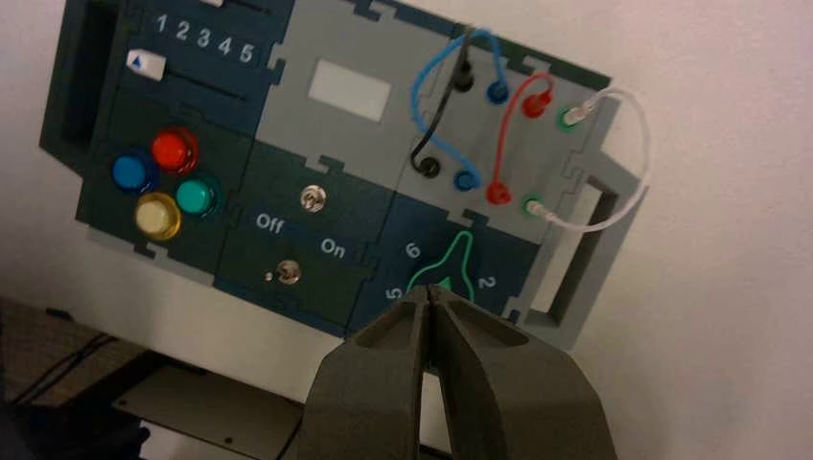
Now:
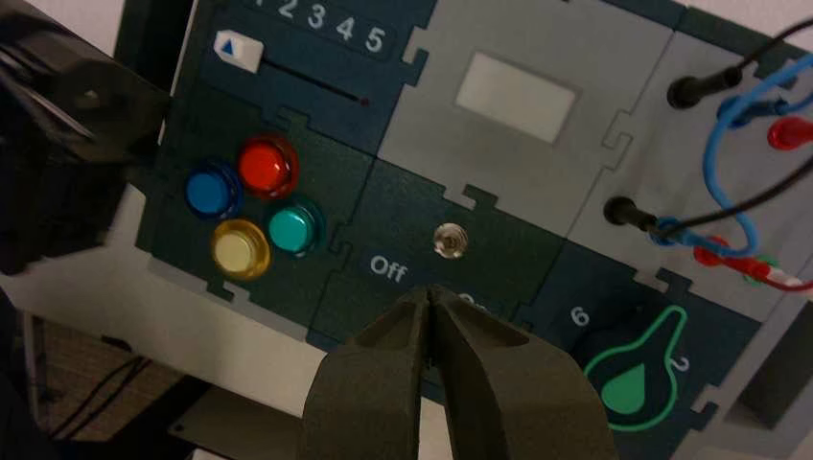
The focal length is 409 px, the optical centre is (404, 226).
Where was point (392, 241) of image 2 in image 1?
[271, 202]
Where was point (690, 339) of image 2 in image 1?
[493, 262]
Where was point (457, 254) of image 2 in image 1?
[319, 208]
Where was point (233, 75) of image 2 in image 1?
[144, 82]
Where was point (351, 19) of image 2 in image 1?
[229, 39]
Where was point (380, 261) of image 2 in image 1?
[263, 217]
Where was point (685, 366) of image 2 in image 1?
[492, 283]
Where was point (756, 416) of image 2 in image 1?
[547, 317]
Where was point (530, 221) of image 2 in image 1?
[369, 180]
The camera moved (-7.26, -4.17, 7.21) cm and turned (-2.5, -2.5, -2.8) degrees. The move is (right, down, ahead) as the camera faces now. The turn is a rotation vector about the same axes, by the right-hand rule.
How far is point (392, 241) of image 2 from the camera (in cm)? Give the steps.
Same point in image 1: (271, 202)
Lens distortion: small
With the camera's turn undone = (271, 202) rotated by (2.5, 2.5, 2.8) degrees = (292, 178)
Disparity in x = 292 − 392 = -100 px
Pixels from centre = 292 − 404 = -112 px
Depth = (focal length × move right − pixels from centre × move ahead) ÷ disparity = (409 × (-7.26) − (-112) × 7.21) ÷ (-100) = (-2969.34 − (-807.52)) ÷ (-100) = -2161.82 ÷ (-100) = 21.6 cm
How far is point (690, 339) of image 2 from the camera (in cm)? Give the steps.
Same point in image 1: (493, 262)
Lens distortion: small
With the camera's turn undone = (493, 262) rotated by (2.5, 2.5, 2.8) degrees = (510, 249)
Disparity in x = 510 − 690 = -180 px
Pixels from centre = 510 − 404 = 106 px
Depth = (focal length × move right − pixels from centre × move ahead) ÷ disparity = (409 × (-7.26) − 106 × 7.21) ÷ (-180) = (-2969.34 − 764.26) ÷ (-180) = -3733.6 ÷ (-180) = 20.7 cm
